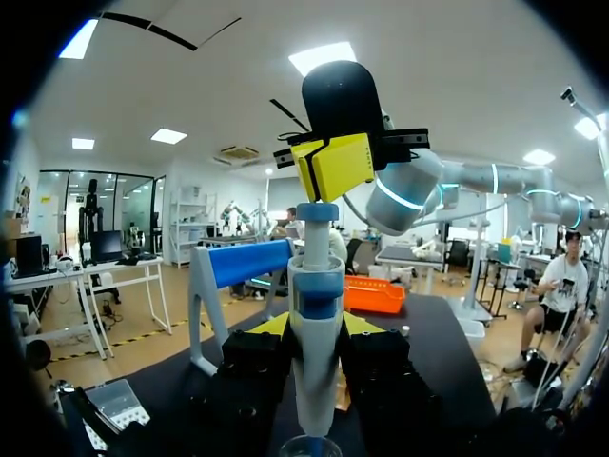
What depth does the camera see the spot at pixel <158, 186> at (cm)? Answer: About 431.8cm
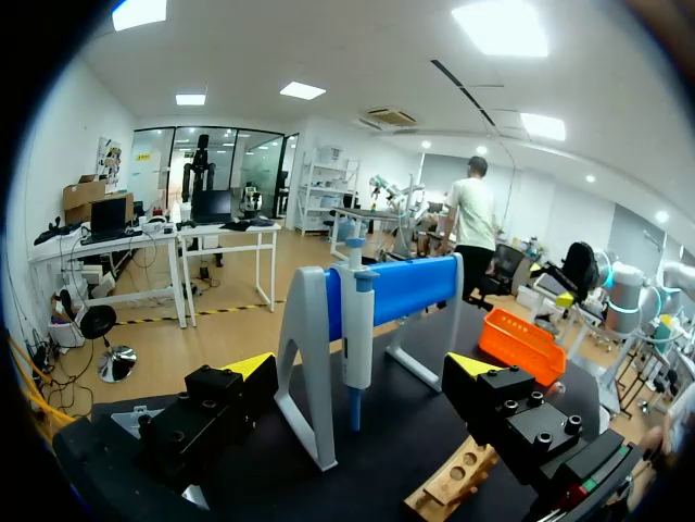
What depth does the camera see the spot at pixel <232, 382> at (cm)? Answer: About 6.5cm
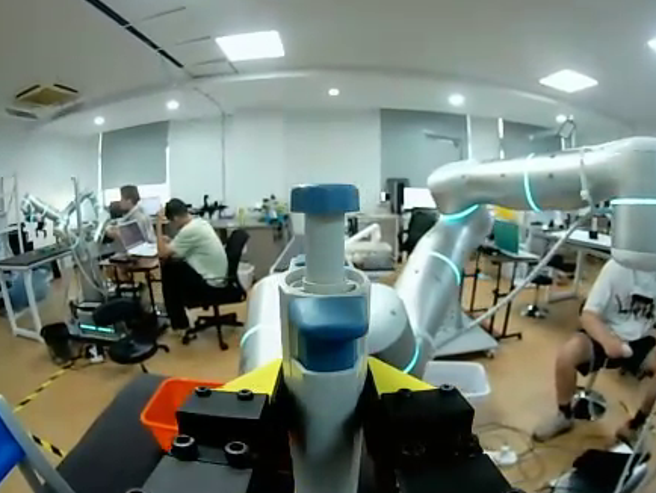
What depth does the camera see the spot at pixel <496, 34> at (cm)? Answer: About 213.0cm
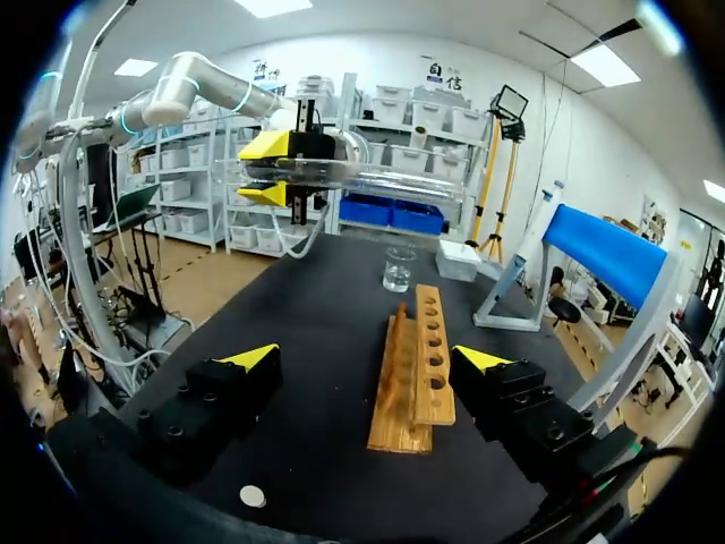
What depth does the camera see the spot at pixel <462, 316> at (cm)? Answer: About 45.5cm
